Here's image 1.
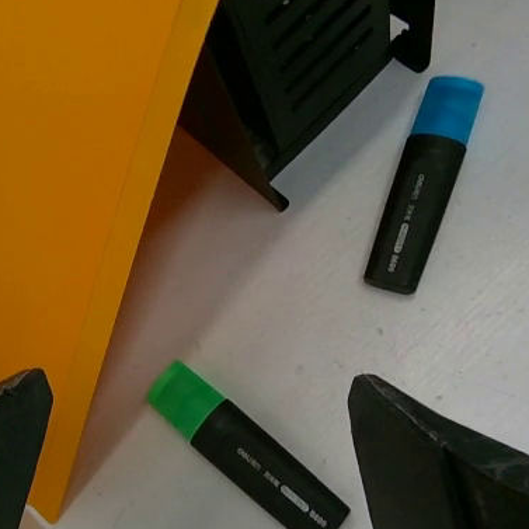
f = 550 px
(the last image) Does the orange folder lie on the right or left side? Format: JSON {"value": "left"}
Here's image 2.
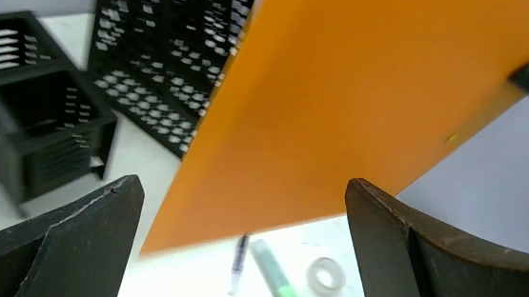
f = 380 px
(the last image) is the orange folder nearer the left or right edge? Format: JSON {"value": "right"}
